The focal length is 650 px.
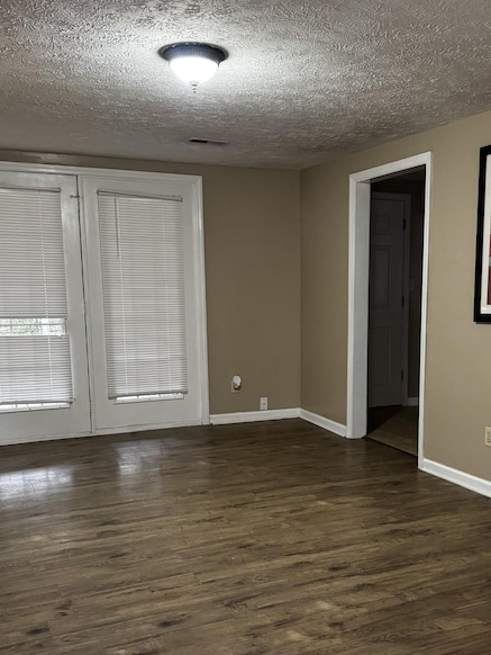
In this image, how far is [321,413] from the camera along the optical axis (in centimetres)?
594

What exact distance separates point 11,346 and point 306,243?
2753 mm

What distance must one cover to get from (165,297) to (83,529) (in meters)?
2.74

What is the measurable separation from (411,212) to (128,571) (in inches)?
193

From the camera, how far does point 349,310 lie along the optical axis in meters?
5.42

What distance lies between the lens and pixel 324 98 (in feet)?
12.4

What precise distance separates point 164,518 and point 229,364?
102 inches

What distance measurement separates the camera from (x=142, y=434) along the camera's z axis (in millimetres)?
5690

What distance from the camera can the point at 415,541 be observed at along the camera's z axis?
320cm

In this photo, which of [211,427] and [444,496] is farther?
[211,427]

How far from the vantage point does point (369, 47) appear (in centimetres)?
295

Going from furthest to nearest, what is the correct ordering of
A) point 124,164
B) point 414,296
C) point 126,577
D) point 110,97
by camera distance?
1. point 414,296
2. point 124,164
3. point 110,97
4. point 126,577

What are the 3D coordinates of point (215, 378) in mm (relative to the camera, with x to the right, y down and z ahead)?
(-280, 481, 6043)

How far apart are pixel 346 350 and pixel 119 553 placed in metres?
2.92

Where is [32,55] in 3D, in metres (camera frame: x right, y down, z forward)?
(-0.95, -1.21, 3.11)

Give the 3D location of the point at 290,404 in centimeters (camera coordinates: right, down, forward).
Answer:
(44, 76, 634)

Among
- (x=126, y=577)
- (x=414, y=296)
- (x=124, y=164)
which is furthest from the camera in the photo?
(x=414, y=296)

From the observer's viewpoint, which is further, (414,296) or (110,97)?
(414,296)

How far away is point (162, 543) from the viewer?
3280 millimetres

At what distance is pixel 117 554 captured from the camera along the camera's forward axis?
316 centimetres

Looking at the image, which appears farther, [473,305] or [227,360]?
[227,360]

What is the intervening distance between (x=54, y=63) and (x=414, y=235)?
4387 millimetres

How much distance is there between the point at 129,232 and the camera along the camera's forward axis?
5.73 meters
